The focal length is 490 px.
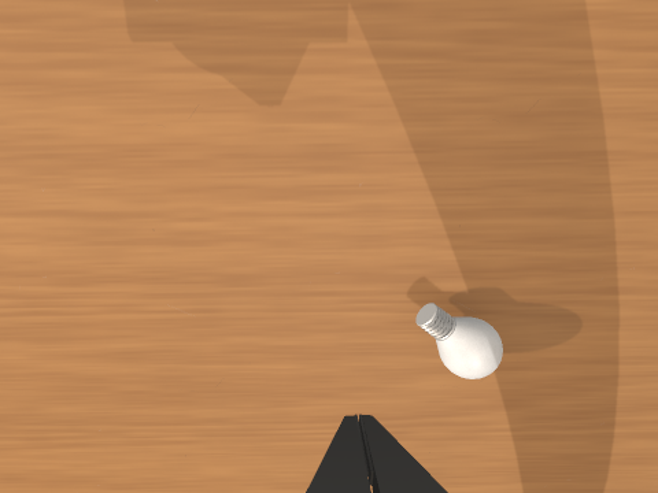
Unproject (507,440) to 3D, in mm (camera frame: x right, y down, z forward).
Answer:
(131, 143, 369)

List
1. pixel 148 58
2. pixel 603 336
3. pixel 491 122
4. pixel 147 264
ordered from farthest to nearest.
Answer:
pixel 603 336 → pixel 147 264 → pixel 491 122 → pixel 148 58

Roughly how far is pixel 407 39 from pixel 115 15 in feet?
0.483

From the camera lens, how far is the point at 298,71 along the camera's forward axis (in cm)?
25.3

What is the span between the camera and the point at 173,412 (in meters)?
0.340

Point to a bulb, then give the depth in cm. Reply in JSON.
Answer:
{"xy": [462, 341], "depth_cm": 29.2}

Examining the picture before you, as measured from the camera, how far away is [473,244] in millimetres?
301

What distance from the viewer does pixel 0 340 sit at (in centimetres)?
30.7

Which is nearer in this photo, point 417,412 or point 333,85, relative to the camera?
point 333,85

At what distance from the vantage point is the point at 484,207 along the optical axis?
0.292m

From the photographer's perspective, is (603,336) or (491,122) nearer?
(491,122)

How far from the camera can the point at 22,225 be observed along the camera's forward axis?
0.276 m

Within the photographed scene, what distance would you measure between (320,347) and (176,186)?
14.0 cm

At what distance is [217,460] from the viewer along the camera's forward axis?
1.184 ft

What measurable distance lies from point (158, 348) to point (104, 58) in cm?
18.1

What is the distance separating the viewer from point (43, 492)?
364mm

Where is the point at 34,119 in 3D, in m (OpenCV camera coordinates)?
(-0.159, -0.069, 0.253)

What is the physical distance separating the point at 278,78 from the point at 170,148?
71mm
